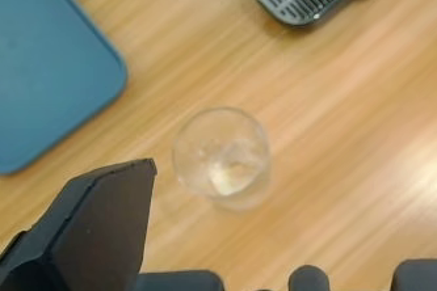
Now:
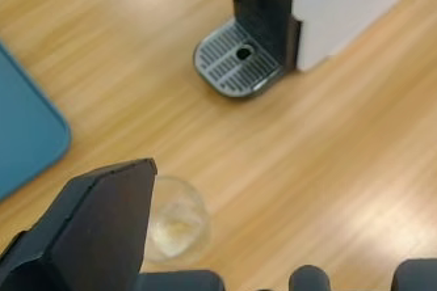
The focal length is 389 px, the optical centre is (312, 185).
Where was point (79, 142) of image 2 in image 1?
[136, 79]
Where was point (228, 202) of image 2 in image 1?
[291, 143]
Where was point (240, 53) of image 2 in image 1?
out of view
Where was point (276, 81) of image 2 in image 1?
[342, 7]
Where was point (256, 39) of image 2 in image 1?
out of view
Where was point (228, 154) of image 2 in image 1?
[290, 91]
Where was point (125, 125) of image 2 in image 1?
[181, 61]
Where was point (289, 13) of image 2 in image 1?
out of view
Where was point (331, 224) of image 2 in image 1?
[404, 168]
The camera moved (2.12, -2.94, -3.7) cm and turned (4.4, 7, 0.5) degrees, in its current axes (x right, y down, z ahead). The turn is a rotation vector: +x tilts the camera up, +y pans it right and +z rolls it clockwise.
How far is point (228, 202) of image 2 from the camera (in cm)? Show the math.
In image 1: (291, 143)
Lens distortion: small
Without the rotation = (291, 143) rotated by (-4.4, -7, -0.5) degrees = (243, 173)
Shift in y = 173 - 202 = -29 px
Pixels from centre = 173 - 185 = -12 px
Depth = (focal length * move down - pixels from centre * move ahead) / shift = (389 * (-2.94) - (-12) * (-3.7)) / (-29) = (-1143.66 - 44.4) / (-29) = -1188.06 / (-29) = 41.0 cm
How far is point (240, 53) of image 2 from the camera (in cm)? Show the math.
In image 1: out of view, so can't triangulate
Depth ~ 42.9 cm
